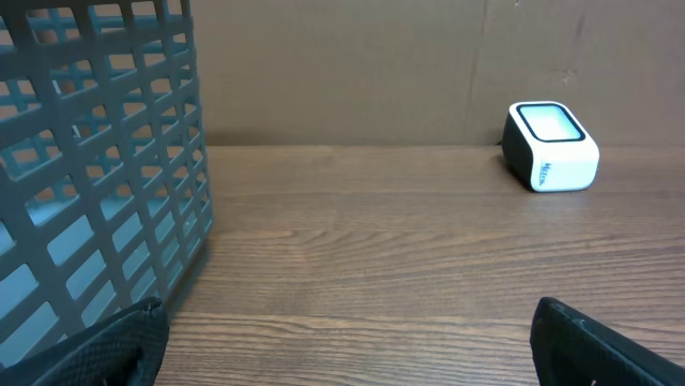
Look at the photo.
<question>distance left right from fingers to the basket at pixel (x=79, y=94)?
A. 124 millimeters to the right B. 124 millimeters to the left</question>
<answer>B</answer>
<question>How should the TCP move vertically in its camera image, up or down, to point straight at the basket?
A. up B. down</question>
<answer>A</answer>
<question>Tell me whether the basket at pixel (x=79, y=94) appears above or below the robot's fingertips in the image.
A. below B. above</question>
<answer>B</answer>
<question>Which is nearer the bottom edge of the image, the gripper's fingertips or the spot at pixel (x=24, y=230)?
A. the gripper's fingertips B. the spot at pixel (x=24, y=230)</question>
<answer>A</answer>
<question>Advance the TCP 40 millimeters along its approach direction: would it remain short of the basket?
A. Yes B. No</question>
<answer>A</answer>
